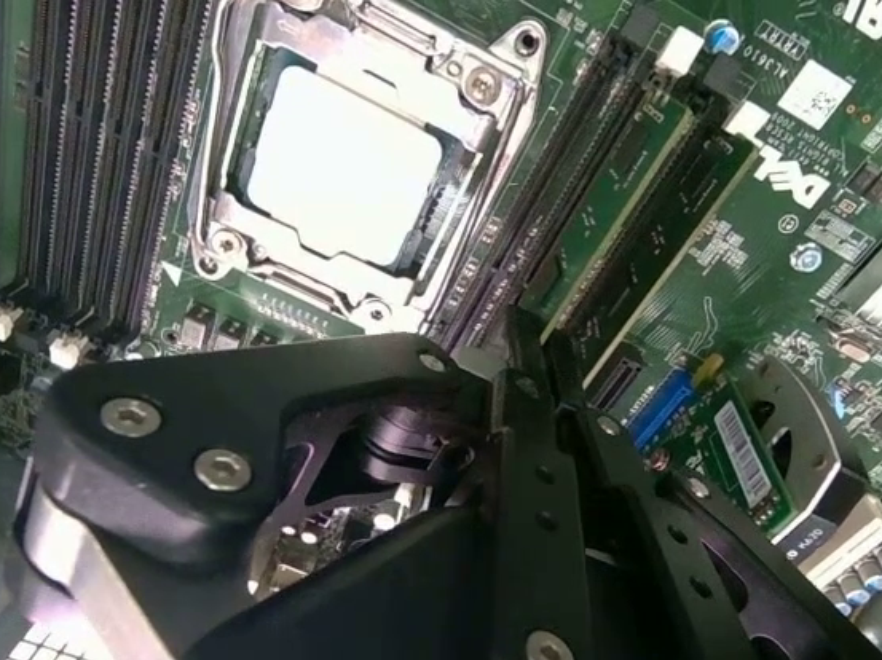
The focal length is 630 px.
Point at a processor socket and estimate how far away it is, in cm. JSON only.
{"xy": [367, 131], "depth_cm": 15.6}
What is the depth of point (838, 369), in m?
0.19
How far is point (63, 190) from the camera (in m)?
0.18
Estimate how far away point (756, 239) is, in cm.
17.1
